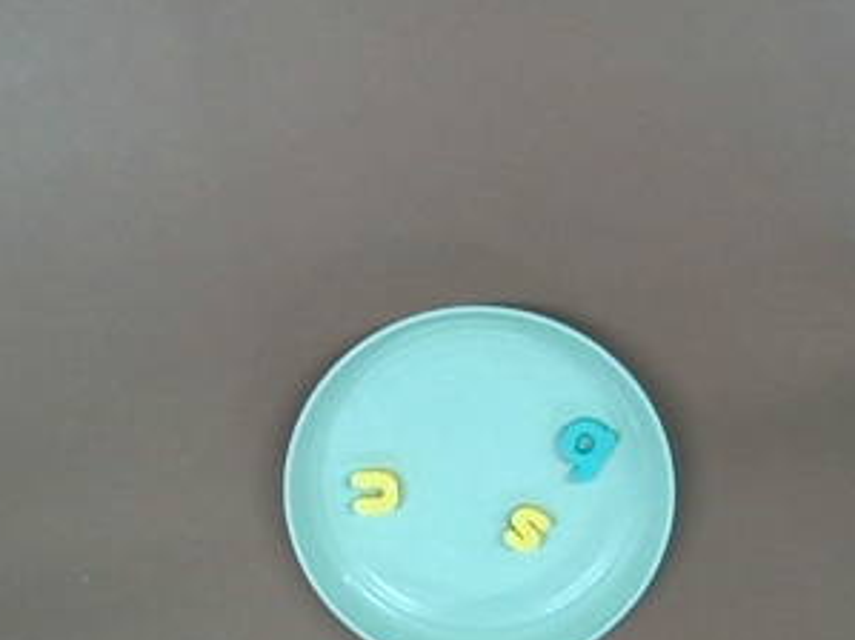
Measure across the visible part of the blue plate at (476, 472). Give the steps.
True size ≈ 19.7 cm
Edges: (284, 491), (673, 491)
Size in the image = 673 − 284 = 389 px
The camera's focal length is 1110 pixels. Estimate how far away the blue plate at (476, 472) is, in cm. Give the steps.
Depth = focal length × true size / size in the image = 1110 × 19.7 / 389 = 56.2 cm
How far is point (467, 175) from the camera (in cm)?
55.4
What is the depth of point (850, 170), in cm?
54.6
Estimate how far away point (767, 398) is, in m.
0.57
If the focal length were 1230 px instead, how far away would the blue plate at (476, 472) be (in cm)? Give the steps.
Depth = focal length × true size / size in the image = 1230 × 19.7 / 389 = 62.3 cm
